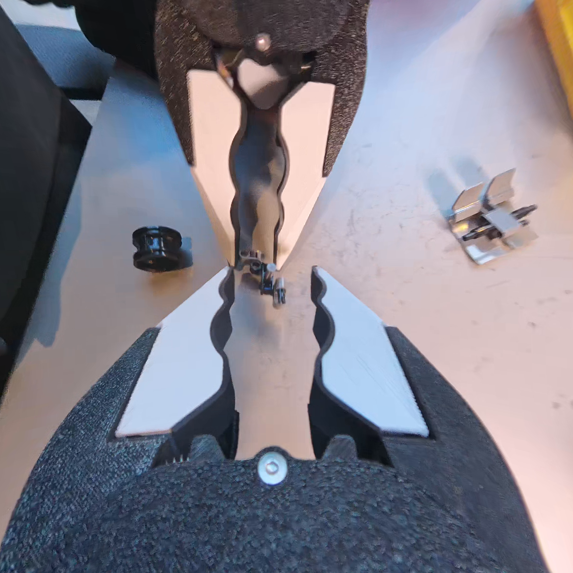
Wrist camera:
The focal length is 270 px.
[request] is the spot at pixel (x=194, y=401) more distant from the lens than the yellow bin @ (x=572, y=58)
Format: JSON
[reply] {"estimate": false}
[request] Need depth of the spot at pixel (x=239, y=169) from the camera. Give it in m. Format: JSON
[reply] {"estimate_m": 0.213}
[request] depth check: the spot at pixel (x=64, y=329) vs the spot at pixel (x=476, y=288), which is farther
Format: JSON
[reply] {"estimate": "spot at pixel (x=476, y=288)"}
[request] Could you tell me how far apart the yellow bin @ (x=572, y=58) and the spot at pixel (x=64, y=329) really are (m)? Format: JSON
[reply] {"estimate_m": 0.456}
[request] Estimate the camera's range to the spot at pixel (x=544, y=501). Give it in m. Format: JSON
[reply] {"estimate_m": 0.169}
